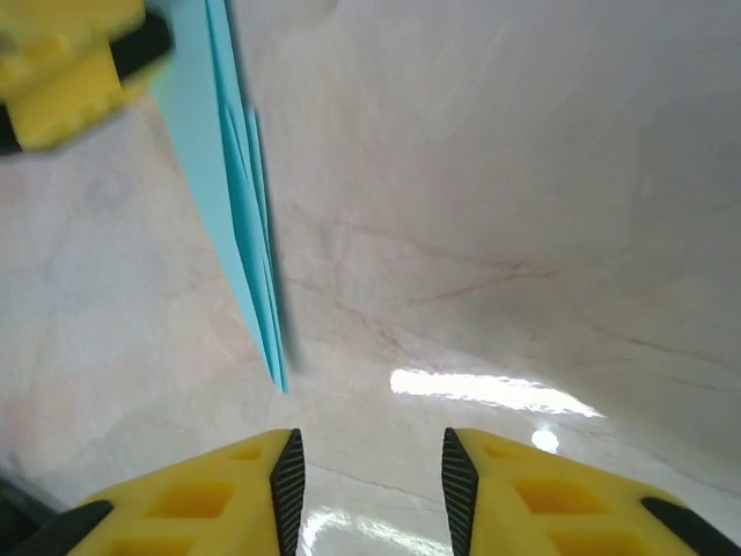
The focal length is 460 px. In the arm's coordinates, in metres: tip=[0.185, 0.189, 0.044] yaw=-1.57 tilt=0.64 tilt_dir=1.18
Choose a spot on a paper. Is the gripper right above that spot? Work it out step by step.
Paper: at (206, 110)
Where the gripper would land: (451, 381)
Gap right in the picture ~ -0.092 m
Gap up in the picture ~ 0.077 m
Picture right, in the arm's axes = (cos(yaw), sin(yaw)) = (cos(-1.57), sin(-1.57)) = (0.001, -1.000)
Picture up, in the arm's axes = (-sin(yaw), cos(yaw)) = (1.000, 0.001)
Move = gap right * picture right + gap up * picture up = -0.092 * (0.001, -1.000) + 0.077 * (1.000, 0.001) = (0.077, 0.092) m
Goal = tip + move = (0.185, 0.189) + (0.077, 0.092) = (0.262, 0.281) m
Length of the move = sqrt(0.077**2 + 0.092**2) = 0.120 m
Lined up (within 0.02 m)? 0.120 >= 0.02, so no
